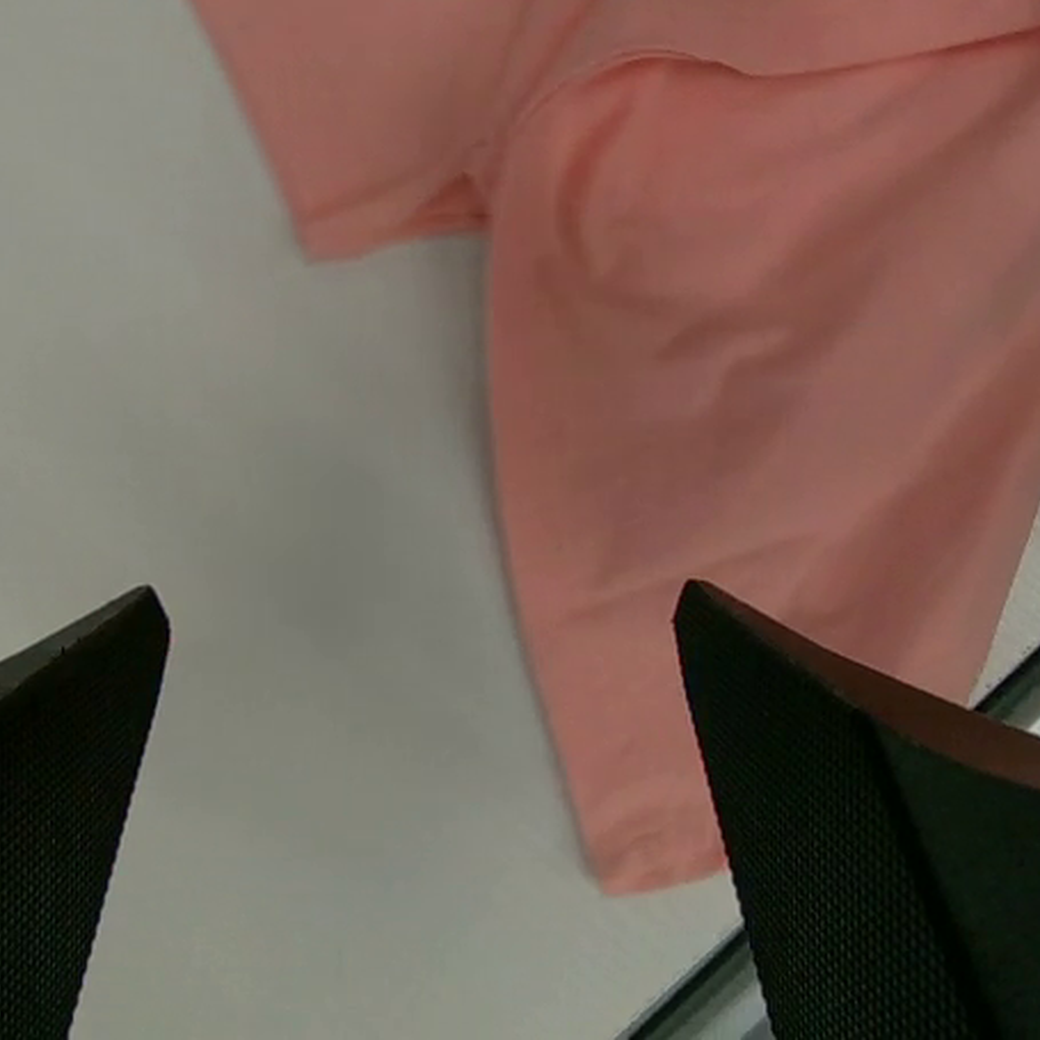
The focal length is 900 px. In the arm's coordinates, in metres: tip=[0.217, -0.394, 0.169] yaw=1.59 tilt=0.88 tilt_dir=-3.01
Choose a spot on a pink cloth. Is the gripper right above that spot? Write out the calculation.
Pink cloth: pixel (810, 195)
Spot straight below the gripper: (486, 544)
Error right in the image ≈ 0.104 m
Error up in the image ≈ 0.111 m
Image right, in the arm's axes = (cos(yaw), sin(yaw)) = (cos(1.59), sin(1.59)) = (-0.019, 1.000)
Image up, in the arm's axes = (-sin(yaw), cos(yaw)) = (-1.000, -0.019)
Move = error right × image right + error up × image up = 0.104 × (-0.019, 1.000) + 0.111 × (-1.000, -0.019) = (-0.113, 0.102) m
Target = tip + move = (0.217, -0.394) + (-0.113, 0.102) = (0.104, -0.292) m
Length of the move = √((-0.113)² + 0.102²) = 0.152 m
Lined up (within 0.02 m)? 0.152 ≥ 0.02, so no
